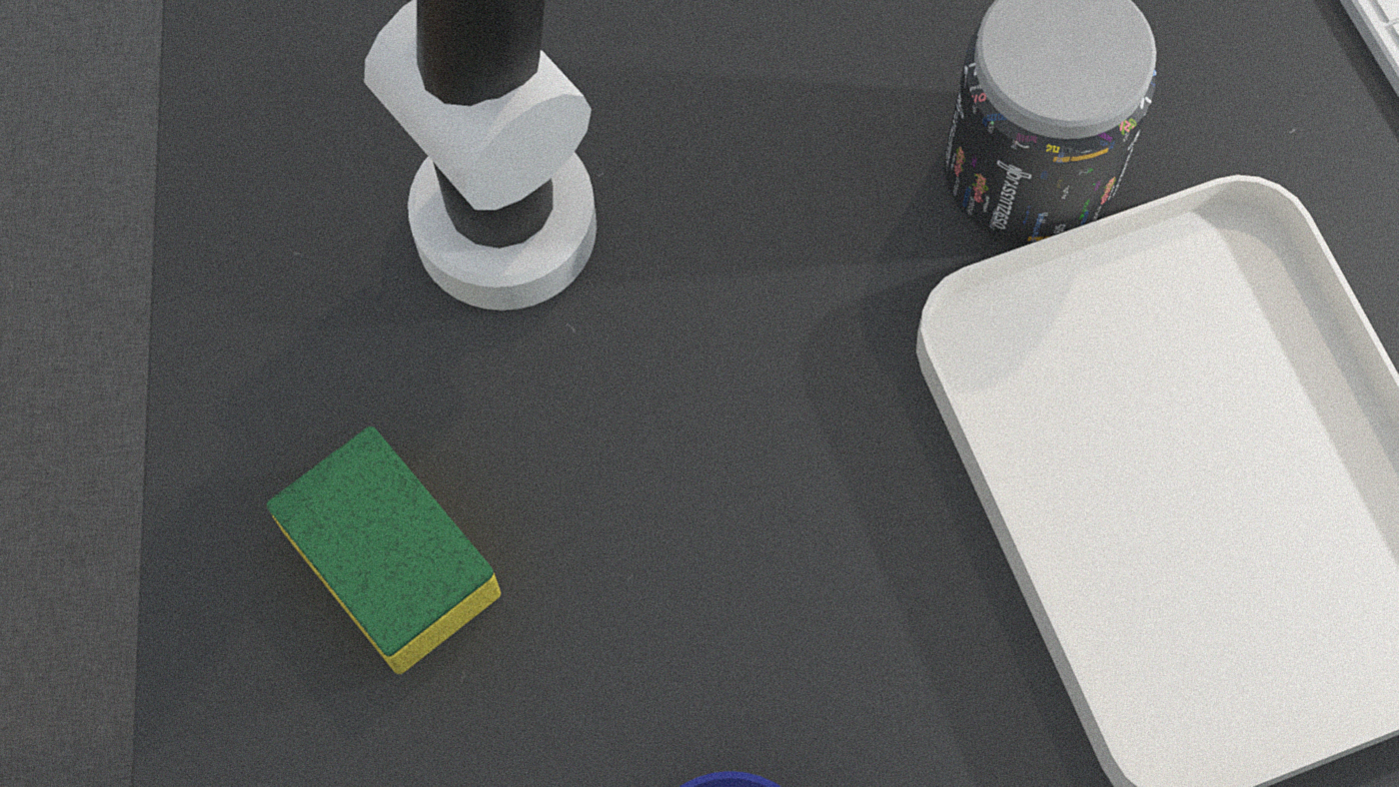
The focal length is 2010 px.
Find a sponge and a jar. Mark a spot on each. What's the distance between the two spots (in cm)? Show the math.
Sponge: pixel (385, 549), depth ~ 92.1 cm
Jar: pixel (1048, 114), depth ~ 90.9 cm
Offset across the image ~ 36.1 cm
Depth offset = 92.1 - 90.9 = 1.2 cm
Straight-line distance = sqrt(offset across the image**2 + depth offset**2) = sqrt(36.1**2 + 1.2**2) = 36.1 cm
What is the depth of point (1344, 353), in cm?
99.1
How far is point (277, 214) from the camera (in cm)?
102.9
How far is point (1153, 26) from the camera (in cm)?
106.6
